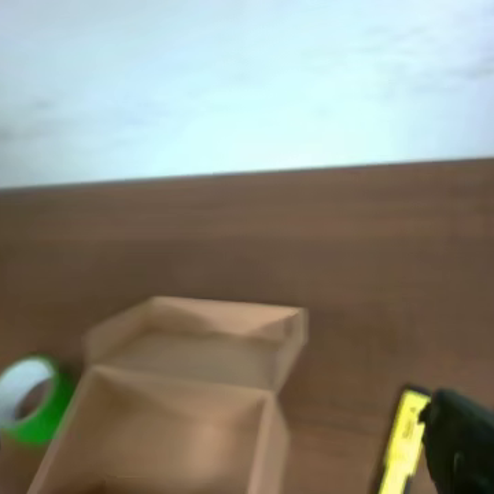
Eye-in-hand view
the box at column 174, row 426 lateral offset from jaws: 3.9 cm left.
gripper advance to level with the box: 29.2 cm.
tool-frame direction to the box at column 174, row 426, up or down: Down.
